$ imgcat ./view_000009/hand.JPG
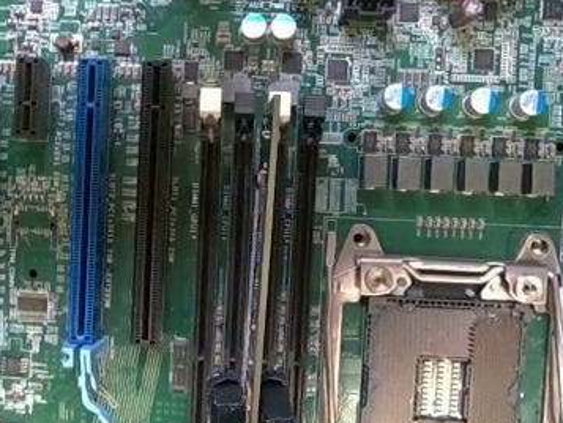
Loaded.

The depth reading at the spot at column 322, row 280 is 20 cm.
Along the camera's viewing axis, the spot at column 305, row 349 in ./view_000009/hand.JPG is 20 cm out.
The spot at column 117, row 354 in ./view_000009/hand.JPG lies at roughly 20 cm from the camera.
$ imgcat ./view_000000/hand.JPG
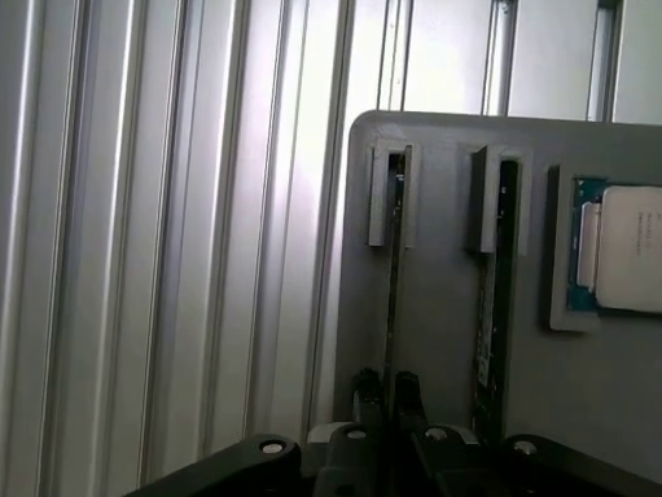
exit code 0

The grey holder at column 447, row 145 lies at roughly 18 cm from the camera.
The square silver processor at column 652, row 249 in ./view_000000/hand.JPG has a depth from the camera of 16 cm.
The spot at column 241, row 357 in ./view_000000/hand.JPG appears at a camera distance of 20 cm.
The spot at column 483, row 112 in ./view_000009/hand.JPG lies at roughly 20 cm from the camera.
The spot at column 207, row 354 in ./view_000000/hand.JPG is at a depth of 20 cm.
